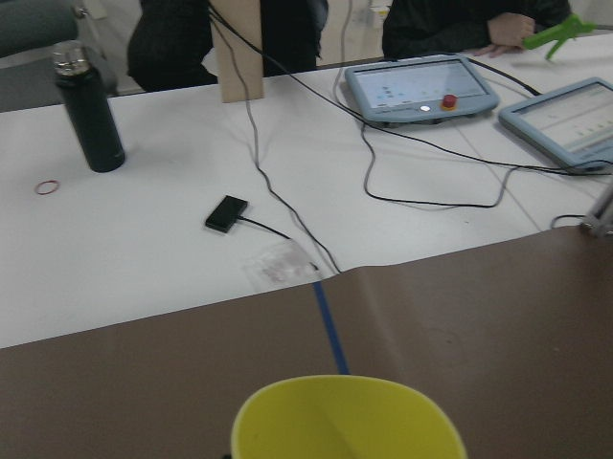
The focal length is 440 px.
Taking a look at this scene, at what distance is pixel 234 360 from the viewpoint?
1.503 feet

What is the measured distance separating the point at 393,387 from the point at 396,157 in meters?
0.568

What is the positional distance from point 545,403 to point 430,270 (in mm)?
185

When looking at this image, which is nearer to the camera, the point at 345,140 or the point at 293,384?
the point at 293,384

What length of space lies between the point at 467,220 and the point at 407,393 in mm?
470

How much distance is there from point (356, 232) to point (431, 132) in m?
0.284

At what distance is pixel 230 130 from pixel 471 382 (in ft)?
1.784

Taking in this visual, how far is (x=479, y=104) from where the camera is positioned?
0.784m

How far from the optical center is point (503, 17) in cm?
91.9

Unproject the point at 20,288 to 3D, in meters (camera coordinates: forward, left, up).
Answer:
(0.532, 0.343, -0.068)

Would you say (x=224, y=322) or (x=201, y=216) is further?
(x=201, y=216)

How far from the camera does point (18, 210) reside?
0.627m

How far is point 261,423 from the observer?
17.4 centimetres

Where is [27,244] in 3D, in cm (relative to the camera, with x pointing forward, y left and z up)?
(58.5, 36.8, -1.7)

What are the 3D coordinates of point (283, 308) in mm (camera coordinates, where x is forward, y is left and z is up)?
(503, 25, -87)

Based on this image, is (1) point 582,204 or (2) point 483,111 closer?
(1) point 582,204

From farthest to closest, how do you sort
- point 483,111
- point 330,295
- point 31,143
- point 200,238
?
point 483,111 > point 31,143 > point 200,238 > point 330,295

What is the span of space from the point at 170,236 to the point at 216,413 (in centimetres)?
25.9

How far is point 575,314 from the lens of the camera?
0.507 meters

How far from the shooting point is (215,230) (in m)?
0.602

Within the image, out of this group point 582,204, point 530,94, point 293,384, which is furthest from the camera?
point 530,94

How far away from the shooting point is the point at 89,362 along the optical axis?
45.3 cm

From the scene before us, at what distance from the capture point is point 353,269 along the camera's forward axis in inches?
21.23
